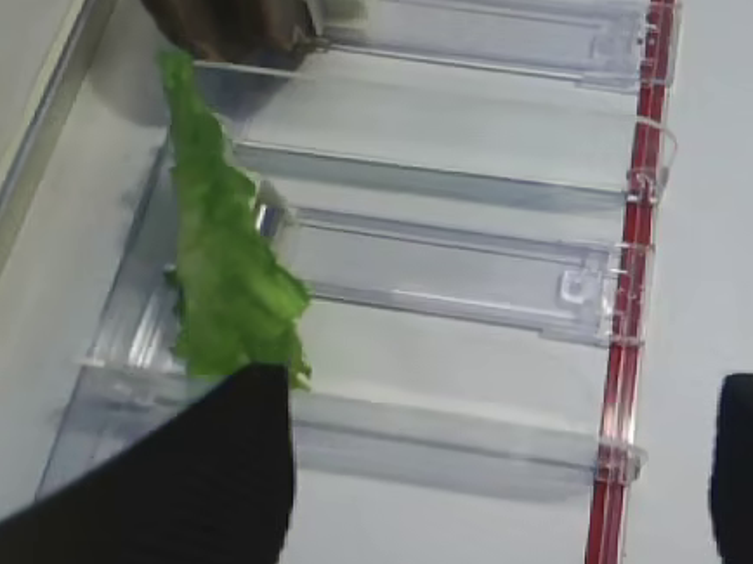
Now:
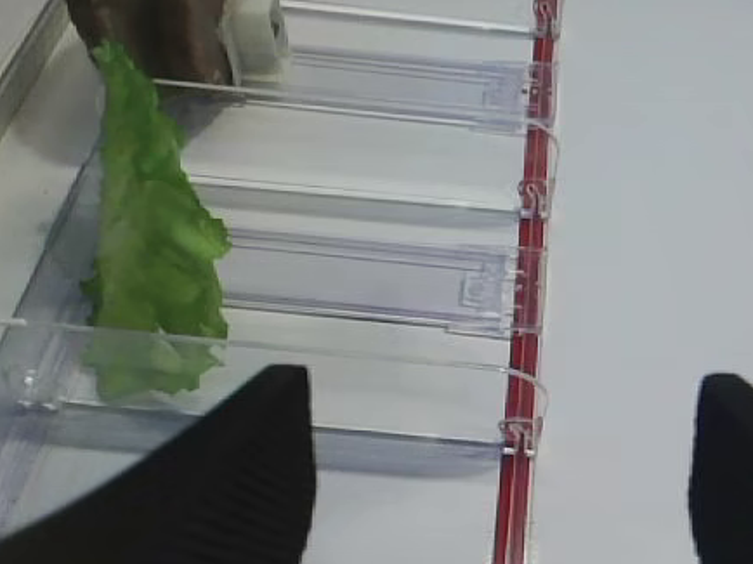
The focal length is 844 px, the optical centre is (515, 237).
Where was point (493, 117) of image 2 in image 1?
[602, 74]
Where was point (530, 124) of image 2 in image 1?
[644, 83]
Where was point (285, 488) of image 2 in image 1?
on the gripper
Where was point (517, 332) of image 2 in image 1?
[617, 342]
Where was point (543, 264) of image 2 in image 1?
[649, 263]
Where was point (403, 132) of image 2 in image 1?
[499, 89]
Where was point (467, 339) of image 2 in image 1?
[562, 346]
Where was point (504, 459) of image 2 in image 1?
[596, 484]
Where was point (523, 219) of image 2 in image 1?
[629, 203]
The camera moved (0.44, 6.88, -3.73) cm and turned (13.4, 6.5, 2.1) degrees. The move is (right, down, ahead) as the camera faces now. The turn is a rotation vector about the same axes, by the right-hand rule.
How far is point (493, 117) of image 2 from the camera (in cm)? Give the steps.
Same point in image 1: (602, 74)
Lens distortion: small
Without the rotation = (602, 74) rotated by (-13.4, -6.5, -2.1) degrees = (503, 273)
Disparity in y = 273 - 117 = 156 px
Pixels from centre = 273 - 237 = 36 px
Depth = (focal length * move down - pixels from centre * move ahead) / disparity = (844 * 6.88 - 36 * (-3.73)) / 156 = (5806.72 - (-134.28)) / 156 = 5941 / 156 = 38.1 cm
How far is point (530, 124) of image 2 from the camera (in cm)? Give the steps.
Same point in image 1: (644, 83)
Lens distortion: small
Without the rotation = (644, 83) rotated by (-13.4, -6.5, -2.1) degrees = (544, 280)
Disparity in y = 280 - 124 = 156 px
Pixels from centre = 280 - 237 = 43 px
Depth = (focal length * move down - pixels from centre * move ahead) / disparity = (844 * 6.88 - 43 * (-3.73)) / 156 = (5806.72 - (-160.39)) / 156 = 5967.11 / 156 = 38.3 cm
